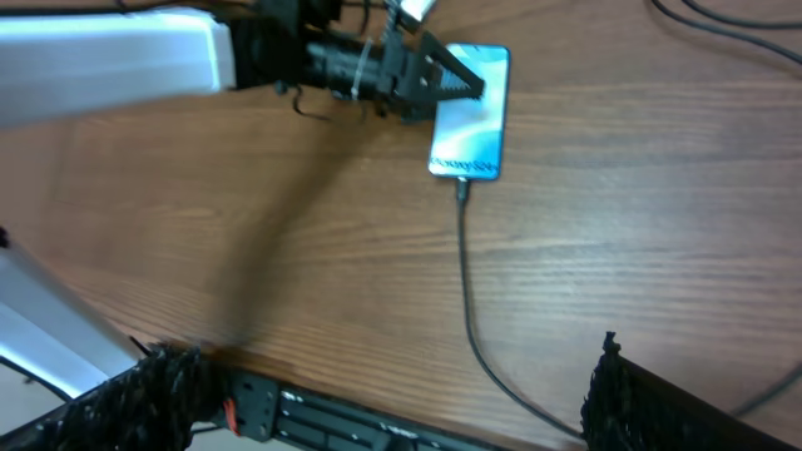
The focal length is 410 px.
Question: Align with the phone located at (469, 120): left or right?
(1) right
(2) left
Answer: (1) right

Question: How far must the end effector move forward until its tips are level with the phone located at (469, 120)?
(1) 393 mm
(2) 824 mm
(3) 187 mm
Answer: (1) 393 mm

